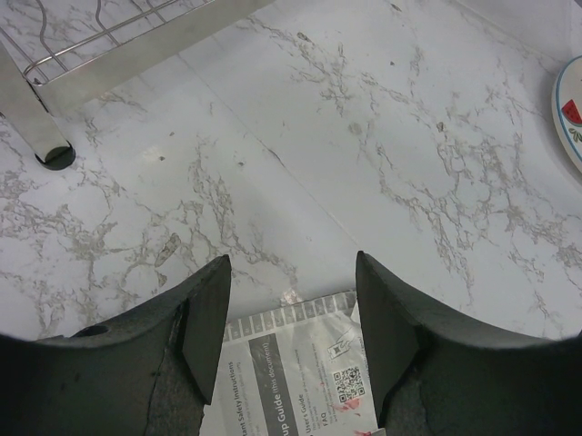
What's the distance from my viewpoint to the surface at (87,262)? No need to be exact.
Roughly 237mm.

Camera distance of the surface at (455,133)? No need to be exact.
Roughly 359mm.

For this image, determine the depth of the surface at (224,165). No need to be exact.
Roughly 283mm.

